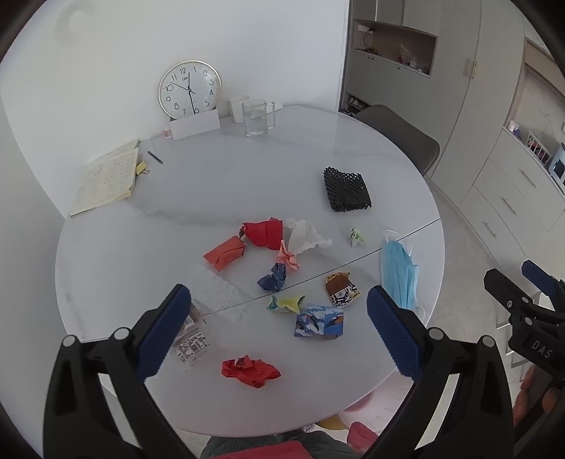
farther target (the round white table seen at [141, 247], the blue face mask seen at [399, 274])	The round white table
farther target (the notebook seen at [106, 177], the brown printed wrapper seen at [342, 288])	The notebook
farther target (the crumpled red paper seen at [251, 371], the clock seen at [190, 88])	The clock
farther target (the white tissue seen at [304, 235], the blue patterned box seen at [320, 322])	The white tissue
